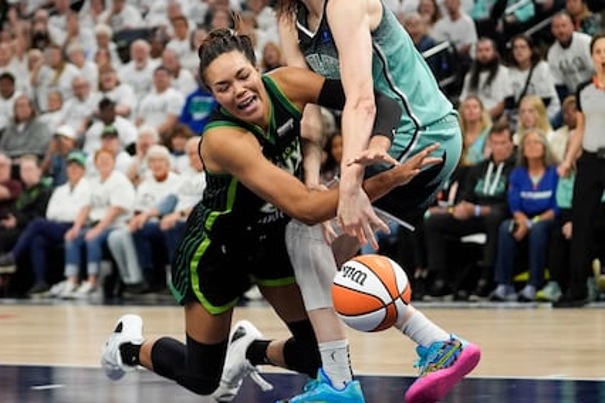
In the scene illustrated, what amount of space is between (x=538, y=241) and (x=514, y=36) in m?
3.04

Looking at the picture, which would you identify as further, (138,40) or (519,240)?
(138,40)

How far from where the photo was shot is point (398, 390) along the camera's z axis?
5329 millimetres

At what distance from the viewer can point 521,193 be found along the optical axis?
11.1 meters

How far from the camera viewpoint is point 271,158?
4.77 meters

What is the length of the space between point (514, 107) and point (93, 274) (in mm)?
3947

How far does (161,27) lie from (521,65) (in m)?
4.93

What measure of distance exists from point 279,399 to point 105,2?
13166 millimetres

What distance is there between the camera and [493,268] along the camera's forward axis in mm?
11336

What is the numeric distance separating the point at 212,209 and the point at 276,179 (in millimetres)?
506

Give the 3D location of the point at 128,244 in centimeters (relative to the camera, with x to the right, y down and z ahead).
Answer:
(-151, 38, 1271)

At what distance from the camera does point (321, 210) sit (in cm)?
442

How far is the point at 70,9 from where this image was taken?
18107mm

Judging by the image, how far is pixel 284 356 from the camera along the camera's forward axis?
510cm

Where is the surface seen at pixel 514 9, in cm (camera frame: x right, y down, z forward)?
(194, -176, 1330)

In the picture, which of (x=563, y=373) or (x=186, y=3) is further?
(x=186, y=3)

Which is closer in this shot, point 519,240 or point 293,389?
point 293,389

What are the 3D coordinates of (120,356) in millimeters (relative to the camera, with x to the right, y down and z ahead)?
(-667, 568, 5360)

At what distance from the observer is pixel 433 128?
15.6 ft

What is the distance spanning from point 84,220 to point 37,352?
5.71 m

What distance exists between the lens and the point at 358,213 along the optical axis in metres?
4.31

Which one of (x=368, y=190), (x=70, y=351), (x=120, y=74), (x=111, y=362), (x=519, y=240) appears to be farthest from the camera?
(x=120, y=74)

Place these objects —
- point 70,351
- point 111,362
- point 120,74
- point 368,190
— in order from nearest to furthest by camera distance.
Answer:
point 368,190
point 111,362
point 70,351
point 120,74
